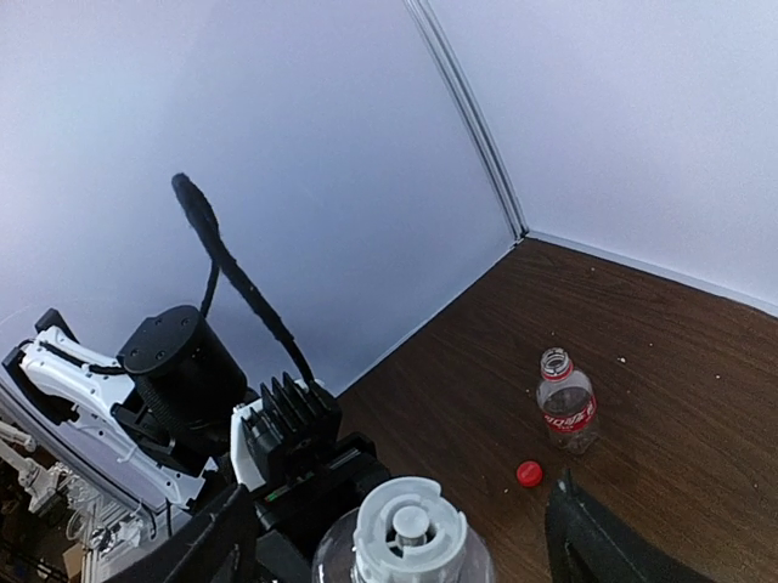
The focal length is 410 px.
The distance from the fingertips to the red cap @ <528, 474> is 411 mm.
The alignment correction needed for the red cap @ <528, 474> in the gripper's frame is 154 mm to the right and 288 mm down.
